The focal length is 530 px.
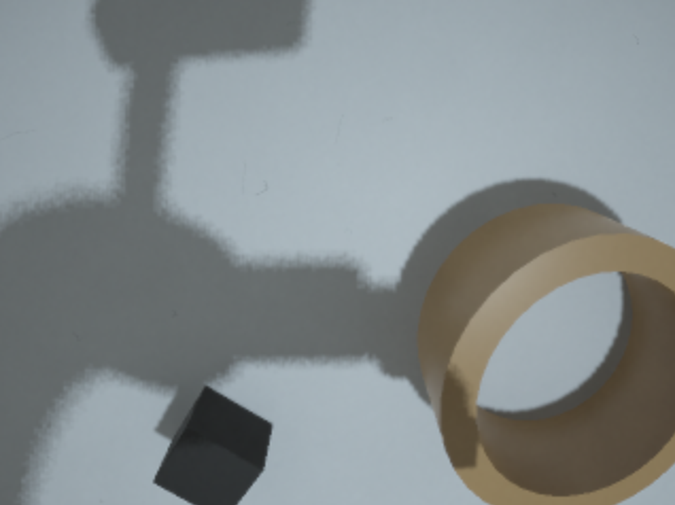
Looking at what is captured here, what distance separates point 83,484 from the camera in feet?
0.668

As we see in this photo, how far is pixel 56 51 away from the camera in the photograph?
161 millimetres

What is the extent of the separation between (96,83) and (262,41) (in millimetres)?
58

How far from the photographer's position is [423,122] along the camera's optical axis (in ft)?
0.550

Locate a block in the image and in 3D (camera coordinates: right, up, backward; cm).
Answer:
(215, 455), at (-4.1, -6.6, -16.4)

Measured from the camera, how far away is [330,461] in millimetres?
199

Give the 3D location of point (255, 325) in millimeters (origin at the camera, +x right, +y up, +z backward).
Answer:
(-29, -26, -185)

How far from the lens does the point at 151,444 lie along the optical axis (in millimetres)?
197

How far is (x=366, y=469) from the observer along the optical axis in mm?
200

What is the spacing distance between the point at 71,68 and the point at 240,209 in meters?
0.079

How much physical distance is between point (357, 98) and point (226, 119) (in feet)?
0.139

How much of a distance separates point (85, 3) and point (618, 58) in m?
0.182

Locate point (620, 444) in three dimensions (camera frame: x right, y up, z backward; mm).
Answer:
(101, -65, -160)

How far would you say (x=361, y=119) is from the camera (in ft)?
0.550

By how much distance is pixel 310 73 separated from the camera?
164mm
